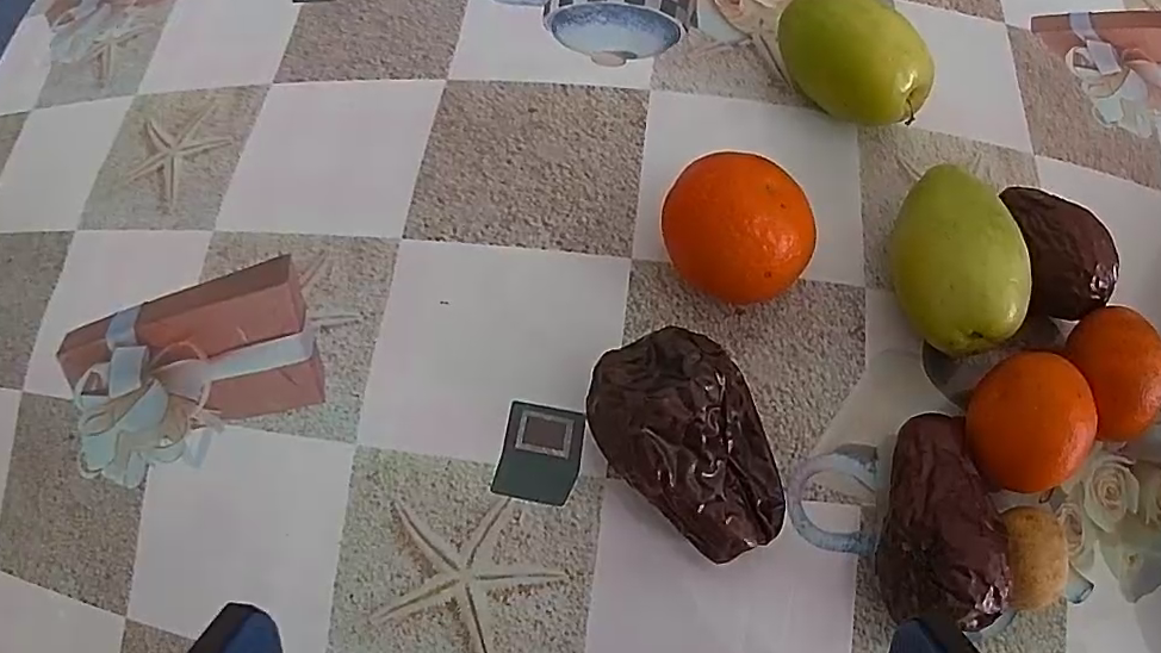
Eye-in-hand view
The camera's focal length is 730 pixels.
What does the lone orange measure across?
About 0.038 m across.
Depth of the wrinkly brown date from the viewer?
Around 0.152 m.
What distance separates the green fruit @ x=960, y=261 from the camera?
0.156 m or so.
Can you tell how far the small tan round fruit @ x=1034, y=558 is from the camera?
0.147 m or so.
